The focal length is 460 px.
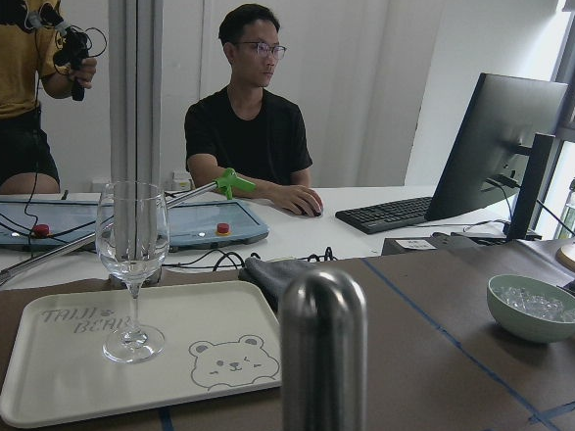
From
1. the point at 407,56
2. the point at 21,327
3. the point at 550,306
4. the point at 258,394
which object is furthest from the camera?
the point at 407,56

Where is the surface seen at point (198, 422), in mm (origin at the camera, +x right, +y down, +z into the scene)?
(-88, 204, 448)

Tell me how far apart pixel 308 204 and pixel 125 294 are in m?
0.748

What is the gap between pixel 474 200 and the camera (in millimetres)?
1077

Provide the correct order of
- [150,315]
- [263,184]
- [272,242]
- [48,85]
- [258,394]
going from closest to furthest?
[258,394] → [150,315] → [272,242] → [263,184] → [48,85]

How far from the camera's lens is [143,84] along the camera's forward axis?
22.17 inches

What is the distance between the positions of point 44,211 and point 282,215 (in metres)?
0.599

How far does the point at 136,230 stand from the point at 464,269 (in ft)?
2.049

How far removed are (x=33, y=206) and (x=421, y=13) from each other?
1969mm

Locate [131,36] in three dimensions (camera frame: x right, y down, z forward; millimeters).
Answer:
(-185, -212, 542)

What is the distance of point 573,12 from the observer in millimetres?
2490

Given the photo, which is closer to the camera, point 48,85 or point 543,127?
point 543,127

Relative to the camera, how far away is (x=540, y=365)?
599 mm

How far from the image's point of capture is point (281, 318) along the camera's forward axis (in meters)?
0.120

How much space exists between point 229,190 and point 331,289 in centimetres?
115.5

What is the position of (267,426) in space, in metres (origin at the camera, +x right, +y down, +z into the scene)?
(-0.020, 0.211, 0.454)

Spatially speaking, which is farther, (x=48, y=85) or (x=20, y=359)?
(x=48, y=85)

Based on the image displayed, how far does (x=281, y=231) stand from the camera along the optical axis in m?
1.177

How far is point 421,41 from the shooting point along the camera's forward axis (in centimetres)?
225.6

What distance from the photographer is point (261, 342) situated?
0.576 m

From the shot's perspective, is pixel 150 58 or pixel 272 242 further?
pixel 272 242

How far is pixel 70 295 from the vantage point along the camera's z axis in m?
0.609

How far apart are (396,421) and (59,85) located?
1479mm
